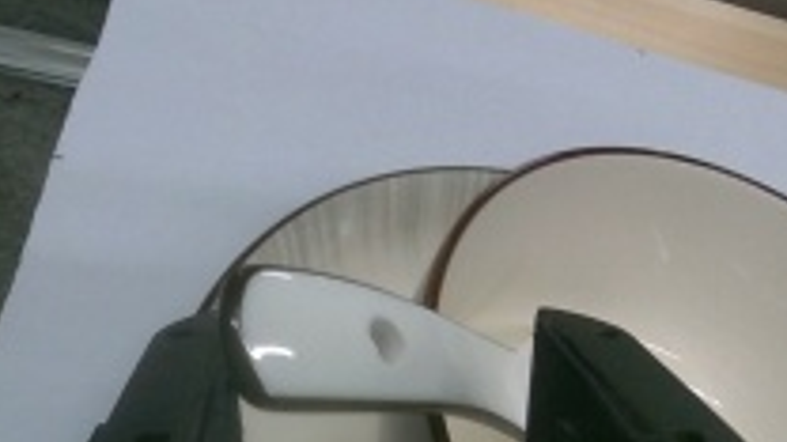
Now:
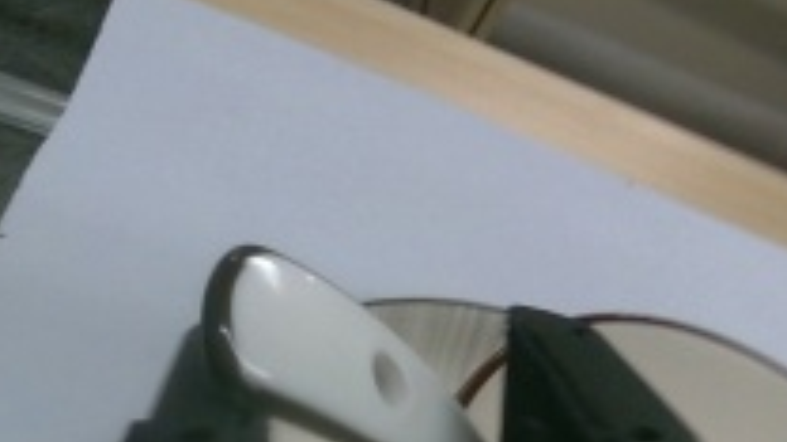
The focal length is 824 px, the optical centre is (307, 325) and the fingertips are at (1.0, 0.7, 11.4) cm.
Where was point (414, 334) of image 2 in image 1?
[433, 203]
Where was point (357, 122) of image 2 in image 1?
[371, 25]
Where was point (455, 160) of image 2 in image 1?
[469, 48]
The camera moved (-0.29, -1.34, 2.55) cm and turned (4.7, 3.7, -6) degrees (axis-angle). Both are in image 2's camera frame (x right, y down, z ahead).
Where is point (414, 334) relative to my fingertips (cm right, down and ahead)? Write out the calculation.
In image 1: (433, 203)
Lens distortion: small
With the camera's turn undone = (433, 203) rotated by (-4.7, -3.7, 6) degrees = (387, 283)
Shift in y = 283 − 334 = -51 px
Pixels from centre = 283 − 325 = -42 px
Depth = (focal length × move down − pixels from centre × move ahead) / shift = (824 × (-1.34) − (-42) × 2.55) / (-51) = (-1104.16 − (-107.1)) / (-51) = -997.06 / (-51) = 19.6 cm
Right of the camera = (x − centre x) × depth / focal length = (414 − 307) × 19.6 / 824 = 2.5 cm
Down from the camera = (y − centre y) × depth / focal length = (334 − 325) × 19.6 / 824 = 0.2 cm
Offset = (right, down, depth) − fingertips = (2.5, 0.2, 19.6) − (1.0, 0.7, 11.4) = (1.5, -0.5, 8.2) cm
Is that point where the fingertips would close? no
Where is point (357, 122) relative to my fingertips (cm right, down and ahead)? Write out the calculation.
In image 1: (371, 25)
Lens distortion: small, but the parallax is too slight for a reliable depth
Depth ≈ 27.5 cm
Right of the camera = (x − centre x) × depth / focal length = (357 − 307) × 27.5 / 824 = 1.7 cm
Down from the camera = (y − centre y) × depth / focal length = (122 − 325) × 27.5 / 824 = -6.8 cm
Offset = (right, down, depth) − fingertips = (1.7, -6.8, 27.5) − (1.0, 0.7, 11.4) = (0.7, -7.5, 16.1) cm
Is that point where the fingertips would close? no
